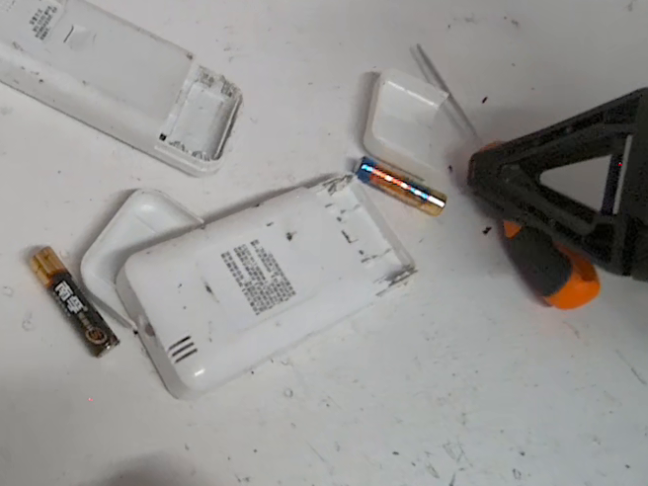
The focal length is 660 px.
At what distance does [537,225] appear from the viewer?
13.26 inches

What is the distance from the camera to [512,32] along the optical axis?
46.5 centimetres

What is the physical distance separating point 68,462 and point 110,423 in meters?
0.020

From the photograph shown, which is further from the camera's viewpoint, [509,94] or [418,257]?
[509,94]

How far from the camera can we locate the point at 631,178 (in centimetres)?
30.1

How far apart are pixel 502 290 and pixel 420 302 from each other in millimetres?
45

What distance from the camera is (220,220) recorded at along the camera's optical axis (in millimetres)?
270

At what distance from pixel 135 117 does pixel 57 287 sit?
8.2 centimetres

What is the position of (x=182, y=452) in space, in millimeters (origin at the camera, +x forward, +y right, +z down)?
(230, -49, 69)

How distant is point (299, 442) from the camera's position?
0.839 ft

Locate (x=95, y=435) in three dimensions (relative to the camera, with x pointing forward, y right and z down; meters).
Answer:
(0.216, -0.077, 0.062)

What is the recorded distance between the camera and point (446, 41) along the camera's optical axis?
0.429 meters

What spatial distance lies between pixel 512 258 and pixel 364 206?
0.082 metres

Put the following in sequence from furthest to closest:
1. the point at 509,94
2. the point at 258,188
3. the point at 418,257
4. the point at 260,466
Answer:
the point at 509,94 → the point at 418,257 → the point at 258,188 → the point at 260,466

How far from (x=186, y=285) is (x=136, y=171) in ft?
0.211

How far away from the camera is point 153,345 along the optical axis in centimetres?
23.6

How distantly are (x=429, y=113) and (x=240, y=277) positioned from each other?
0.165 m

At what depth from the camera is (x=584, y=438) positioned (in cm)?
32.3

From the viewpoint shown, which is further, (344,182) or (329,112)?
(329,112)

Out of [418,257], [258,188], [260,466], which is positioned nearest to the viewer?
[260,466]

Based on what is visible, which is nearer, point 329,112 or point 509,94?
point 329,112

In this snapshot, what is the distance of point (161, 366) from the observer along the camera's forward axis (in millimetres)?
236

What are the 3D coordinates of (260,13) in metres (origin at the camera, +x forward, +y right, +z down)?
(0.369, -0.036, -0.116)
